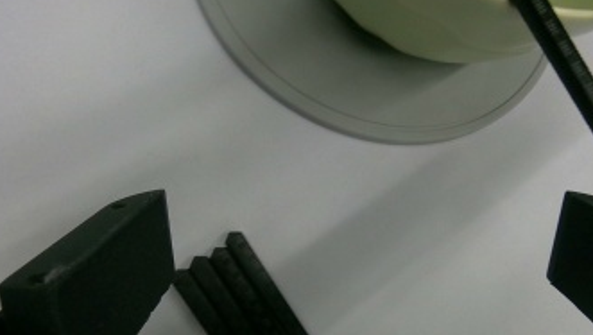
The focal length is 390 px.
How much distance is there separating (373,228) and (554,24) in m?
0.083

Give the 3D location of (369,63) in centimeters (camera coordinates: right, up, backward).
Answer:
(2.8, 3.9, -14.4)

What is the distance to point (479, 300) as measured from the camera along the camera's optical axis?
137mm

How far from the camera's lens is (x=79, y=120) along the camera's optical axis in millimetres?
129

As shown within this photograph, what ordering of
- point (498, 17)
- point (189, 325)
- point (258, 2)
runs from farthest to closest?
point (258, 2) → point (189, 325) → point (498, 17)

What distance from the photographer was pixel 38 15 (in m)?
0.134

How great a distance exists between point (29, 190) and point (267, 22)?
94mm

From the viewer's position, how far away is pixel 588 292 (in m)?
0.074

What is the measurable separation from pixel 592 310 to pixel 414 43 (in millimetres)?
83

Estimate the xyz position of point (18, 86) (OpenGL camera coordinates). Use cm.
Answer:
(-8.7, 2.5, -12.9)

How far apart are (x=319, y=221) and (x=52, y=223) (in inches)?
3.24

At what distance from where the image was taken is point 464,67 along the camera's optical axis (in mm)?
150

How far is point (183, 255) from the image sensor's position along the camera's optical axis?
4.93 inches

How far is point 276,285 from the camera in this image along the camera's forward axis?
0.402 ft

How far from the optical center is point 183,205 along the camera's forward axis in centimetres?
12.8

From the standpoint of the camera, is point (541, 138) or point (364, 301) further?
point (541, 138)

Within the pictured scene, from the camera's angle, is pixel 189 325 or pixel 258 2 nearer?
pixel 189 325

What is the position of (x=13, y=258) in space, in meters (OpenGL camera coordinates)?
(-0.082, -0.027, -0.119)

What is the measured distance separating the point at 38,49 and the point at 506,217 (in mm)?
175

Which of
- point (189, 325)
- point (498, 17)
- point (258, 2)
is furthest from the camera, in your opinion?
point (258, 2)

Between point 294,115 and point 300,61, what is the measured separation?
19 millimetres

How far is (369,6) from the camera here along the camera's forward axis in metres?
0.109

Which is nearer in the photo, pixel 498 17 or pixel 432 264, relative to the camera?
pixel 498 17
